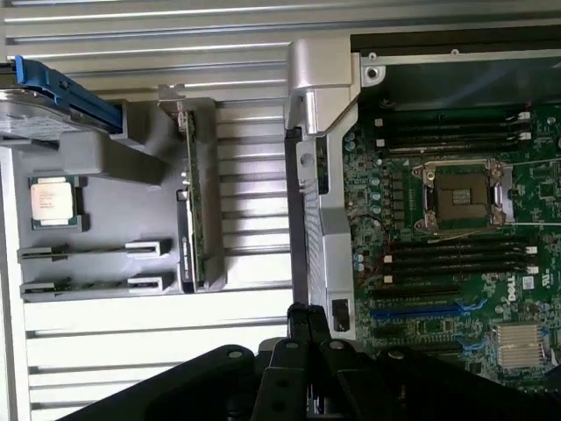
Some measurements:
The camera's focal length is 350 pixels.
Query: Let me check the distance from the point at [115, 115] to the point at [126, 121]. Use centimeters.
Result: 1.2 cm
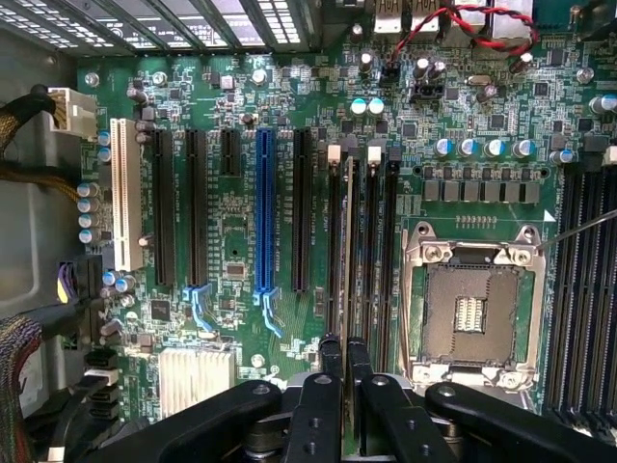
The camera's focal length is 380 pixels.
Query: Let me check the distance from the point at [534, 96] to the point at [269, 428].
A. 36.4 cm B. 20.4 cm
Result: B.
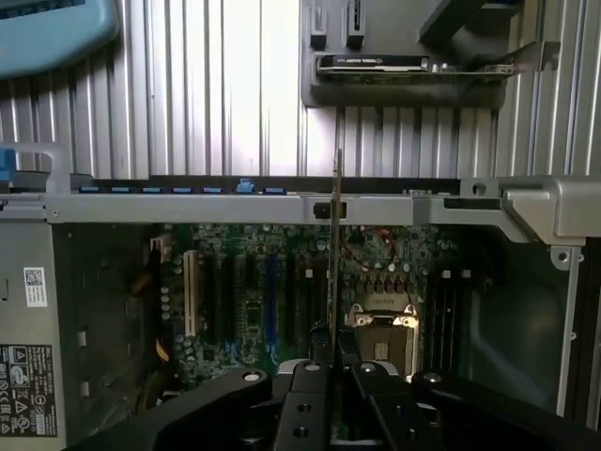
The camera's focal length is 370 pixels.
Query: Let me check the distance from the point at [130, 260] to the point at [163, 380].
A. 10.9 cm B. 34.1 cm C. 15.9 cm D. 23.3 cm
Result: A.
